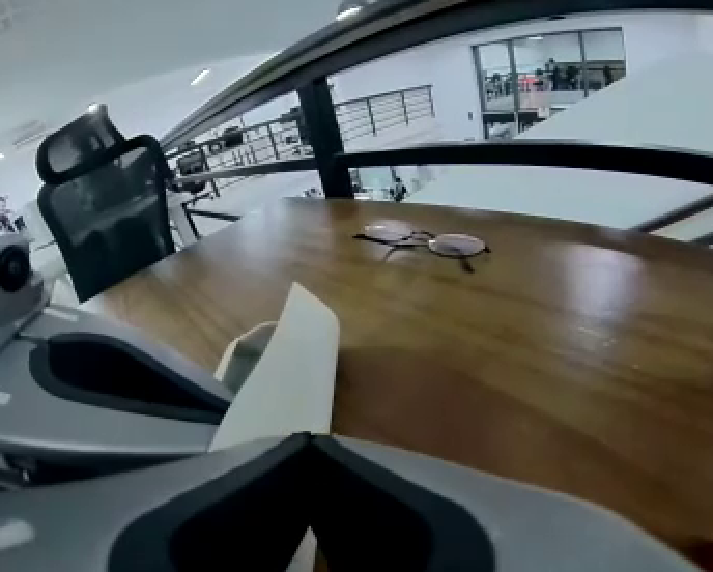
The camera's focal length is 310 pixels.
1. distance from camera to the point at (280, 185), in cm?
428.3 cm
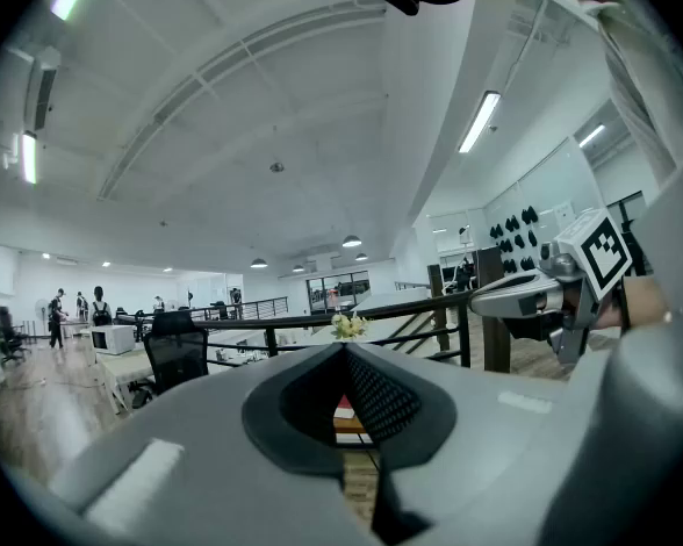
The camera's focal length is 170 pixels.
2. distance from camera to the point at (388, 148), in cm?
260.2 cm
